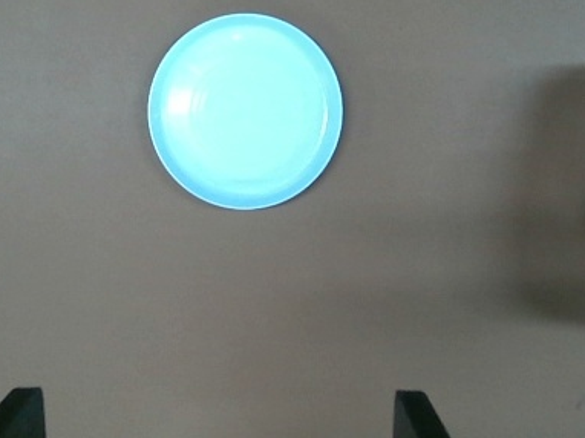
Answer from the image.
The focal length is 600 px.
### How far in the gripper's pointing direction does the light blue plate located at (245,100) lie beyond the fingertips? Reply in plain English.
Roughly 42.7 cm ahead of the tips.

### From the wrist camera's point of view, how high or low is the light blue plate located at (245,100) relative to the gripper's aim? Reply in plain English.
Move 12.2 cm up.

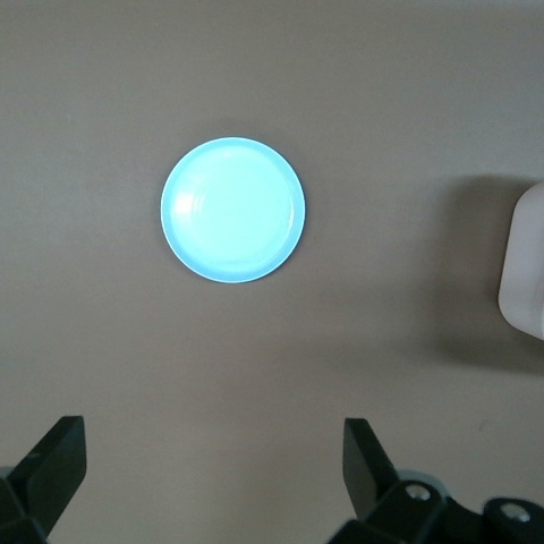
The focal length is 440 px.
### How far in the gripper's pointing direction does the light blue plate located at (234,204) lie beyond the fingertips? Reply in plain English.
Roughly 42.6 cm ahead of the tips.

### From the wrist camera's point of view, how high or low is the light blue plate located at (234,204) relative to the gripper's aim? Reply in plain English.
Move 12.0 cm up.

